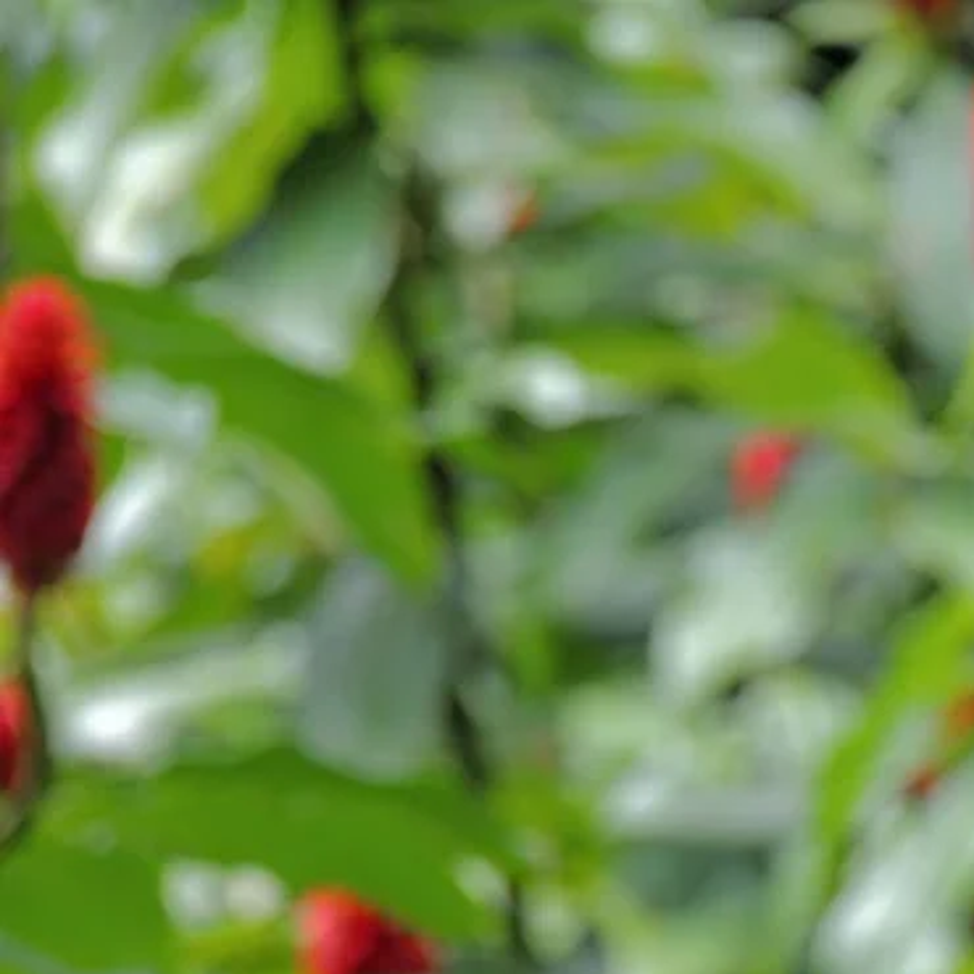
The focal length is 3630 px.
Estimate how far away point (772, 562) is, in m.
1.361
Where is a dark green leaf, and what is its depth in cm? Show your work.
Location: (285, 417)
Opposite edges: (82, 282), (433, 543)
Apparent span = sqrt((433 - 82)^2 + (543 - 282)^2) = 437 px
True span ≈ 14.9 cm
Depth = focal length * true span / apparent span = 3630 * 14.9 / 437 = 123.8 cm
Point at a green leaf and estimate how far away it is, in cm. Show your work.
Location: (309, 833)
Opposite edges: (61, 796), (509, 859)
Apparent span = sqrt((509 - 61)^2 + (859 - 796)^2) = 452 px
True span ≈ 14.2 cm
Depth = focal length * true span / apparent span = 3630 * 14.2 / 452 = 114.0 cm
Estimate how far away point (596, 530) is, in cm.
139.0
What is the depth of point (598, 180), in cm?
148.6
